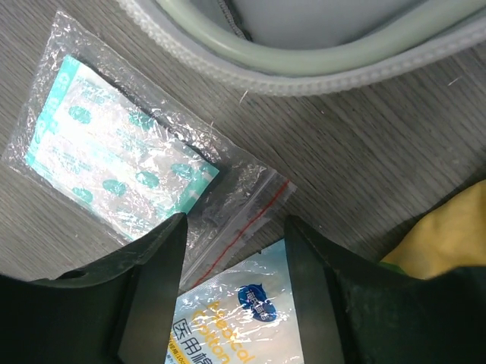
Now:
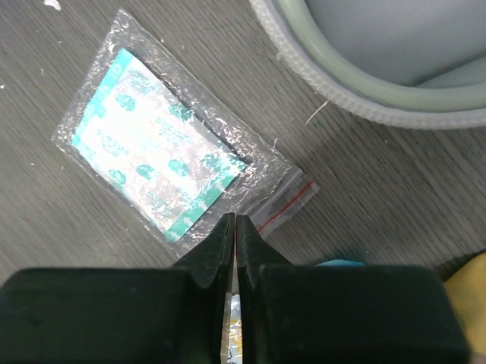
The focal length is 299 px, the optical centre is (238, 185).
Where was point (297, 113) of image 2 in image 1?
[229, 93]
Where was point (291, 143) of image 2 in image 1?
[228, 125]
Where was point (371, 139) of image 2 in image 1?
[308, 112]
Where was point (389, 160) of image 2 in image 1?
[328, 131]
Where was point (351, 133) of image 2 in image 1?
[286, 107]
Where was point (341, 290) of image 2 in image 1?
on the gripper
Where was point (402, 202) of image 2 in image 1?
[347, 172]
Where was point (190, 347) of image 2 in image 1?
on the gripper
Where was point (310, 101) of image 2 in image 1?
hidden
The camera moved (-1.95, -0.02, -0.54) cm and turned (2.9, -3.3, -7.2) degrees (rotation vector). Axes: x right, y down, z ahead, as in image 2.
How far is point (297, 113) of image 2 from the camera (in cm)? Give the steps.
Same point in image 1: (229, 93)
Lens distortion: small
With the camera's turn undone = (229, 93) rotated by (-2.9, 3.3, 7.2) degrees = (257, 110)
Disparity in x = 257 - 297 = -40 px
Pixels from centre = 257 - 238 = 19 px
Depth = (focal length · move right - pixels from centre · move ahead) / disparity = (299 · (-1.95) - 19 · (-0.54)) / (-40) = (-583.05 - (-10.26)) / (-40) = -572.79 / (-40) = 14.3 cm
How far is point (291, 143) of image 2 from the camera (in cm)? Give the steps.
Same point in image 1: (228, 125)
Lens distortion: small
With the camera's turn undone = (228, 125) rotated by (-2.9, 3.3, 7.2) degrees = (252, 141)
Disparity in x = 252 - 291 = -39 px
Pixels from centre = 252 - 238 = 14 px
Depth = (focal length · move right - pixels from centre · move ahead) / disparity = (299 · (-1.95) - 14 · (-0.54)) / (-39) = (-583.05 - (-7.56)) / (-39) = -575.49 / (-39) = 14.8 cm
